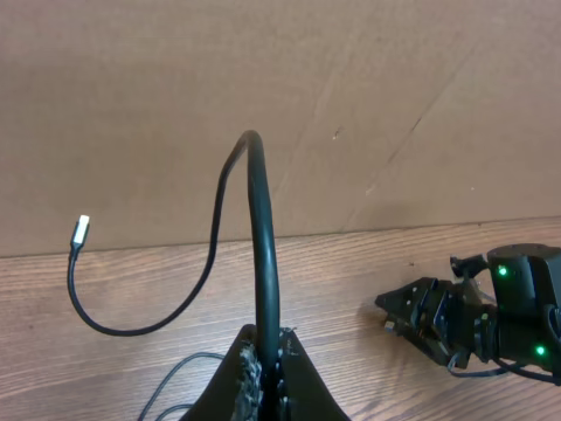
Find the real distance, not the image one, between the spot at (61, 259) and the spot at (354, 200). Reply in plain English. Straight line: 16.6 inches.
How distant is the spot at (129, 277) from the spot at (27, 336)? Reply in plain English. Around 5.2 inches, point to point.
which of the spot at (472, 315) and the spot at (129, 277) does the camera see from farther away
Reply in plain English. The spot at (129, 277), it's more distant.
